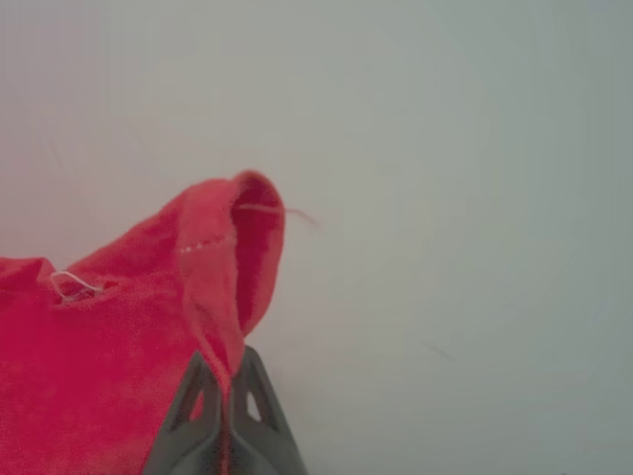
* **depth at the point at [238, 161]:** 19.9 cm
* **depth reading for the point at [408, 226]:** 20.9 cm
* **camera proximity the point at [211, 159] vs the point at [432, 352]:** the point at [211, 159]
